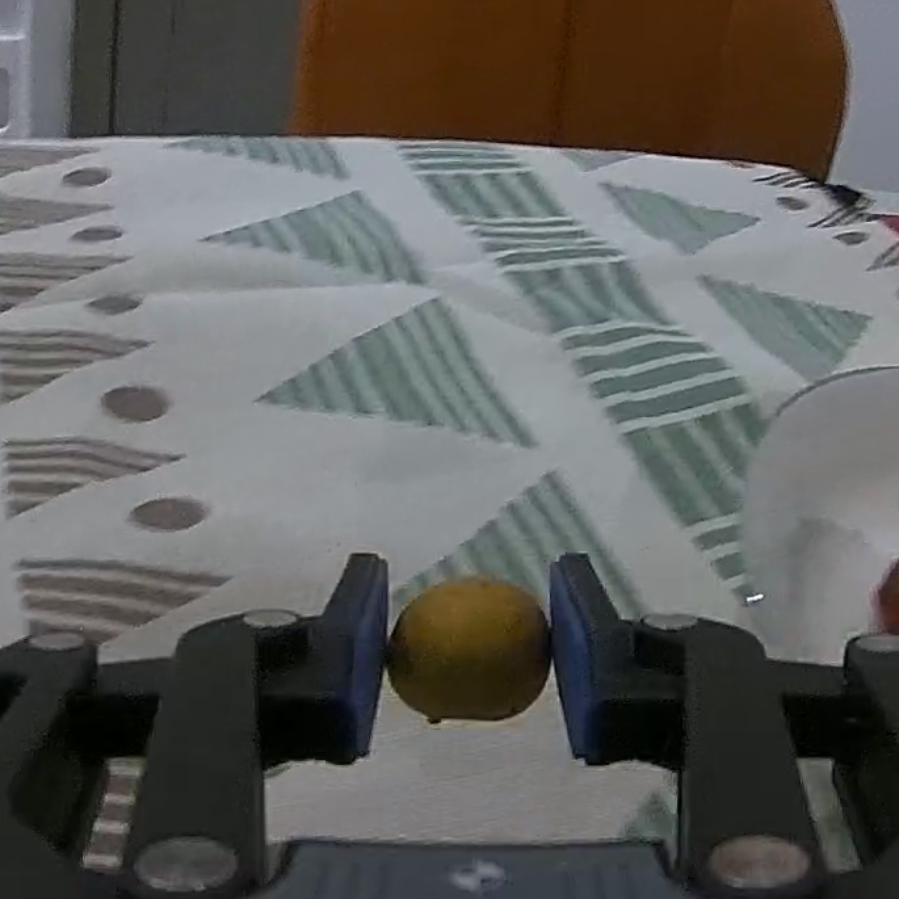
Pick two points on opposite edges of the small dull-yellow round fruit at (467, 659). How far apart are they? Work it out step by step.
Physical size ≈ 2.0 cm
Opposite edges: (465, 577), (470, 719)
Size in pixels = √((470 − 465)² + (719 − 577)²) = 142 px
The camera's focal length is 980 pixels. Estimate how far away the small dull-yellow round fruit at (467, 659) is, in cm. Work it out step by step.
Depth = focal length × physical size / size in pixels = 980 × 2.0 / 142 = 13.8 cm
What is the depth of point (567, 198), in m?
0.432
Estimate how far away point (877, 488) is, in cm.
28.0
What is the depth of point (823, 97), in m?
0.768
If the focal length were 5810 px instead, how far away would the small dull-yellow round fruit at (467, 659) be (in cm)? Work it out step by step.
Depth = focal length × physical size / size in pixels = 5810 × 2.0 / 142 = 81.8 cm
